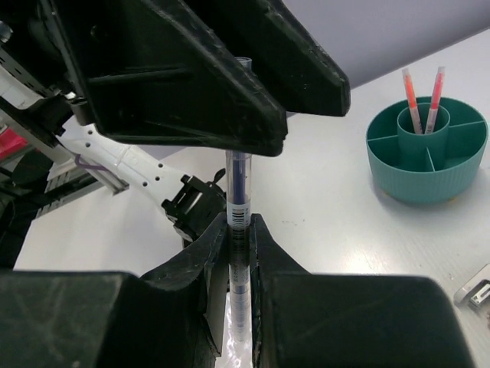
How far to the left or right of where the gripper is pointing is the round teal container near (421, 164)? 24.5 cm right.
How far from the camera would you say the pink pen near (438, 87) is? 38.4 cm.
Left or right: which way must the jaws travel to line up with the pink pen near (438, 87)? Right.
Tell me the along-axis distance from the gripper's tips to the round teal container. 21.2 cm.
